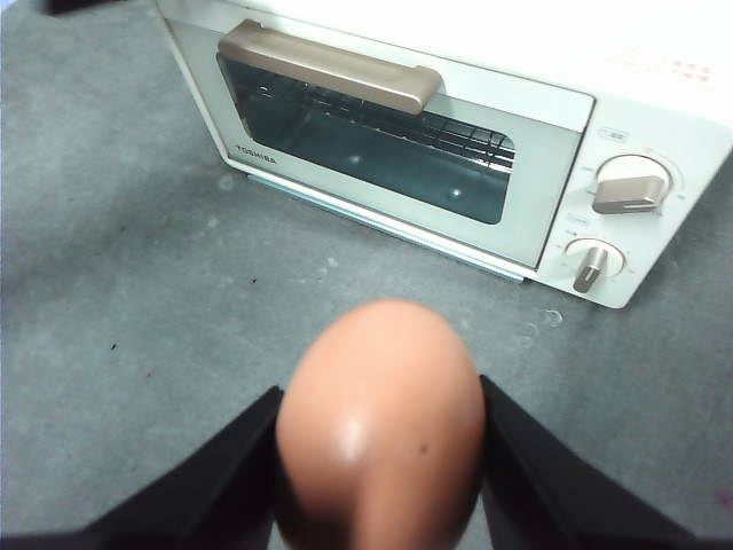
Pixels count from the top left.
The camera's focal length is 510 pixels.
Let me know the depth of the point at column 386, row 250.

17.7 in from the camera.

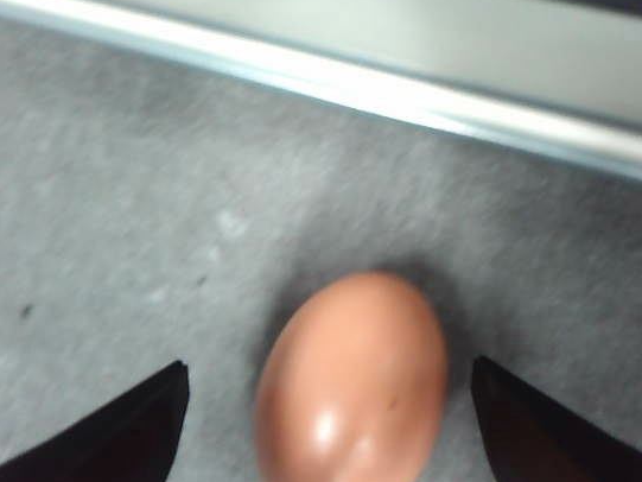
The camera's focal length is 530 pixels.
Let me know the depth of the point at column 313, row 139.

6.5 in from the camera.

